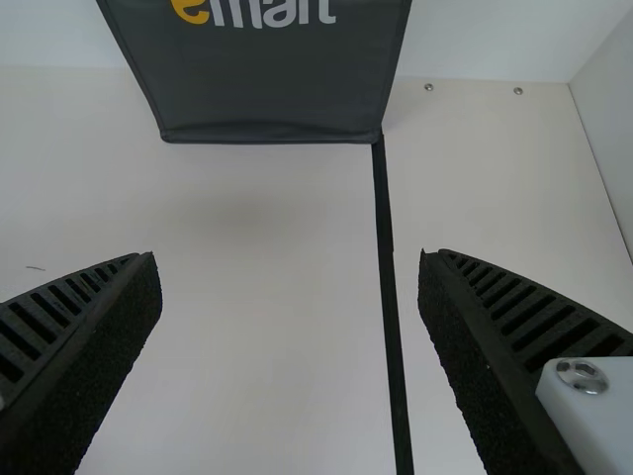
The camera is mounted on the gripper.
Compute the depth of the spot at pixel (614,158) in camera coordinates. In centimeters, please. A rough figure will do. 51 centimeters.
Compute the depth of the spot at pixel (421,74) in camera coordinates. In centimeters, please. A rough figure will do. 59 centimeters.
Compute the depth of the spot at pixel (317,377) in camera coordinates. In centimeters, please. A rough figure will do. 40 centimeters.
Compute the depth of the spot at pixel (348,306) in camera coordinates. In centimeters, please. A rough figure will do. 44 centimeters.
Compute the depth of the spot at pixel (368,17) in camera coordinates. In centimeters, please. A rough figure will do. 36 centimeters.
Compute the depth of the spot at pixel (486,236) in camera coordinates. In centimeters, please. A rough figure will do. 48 centimeters.
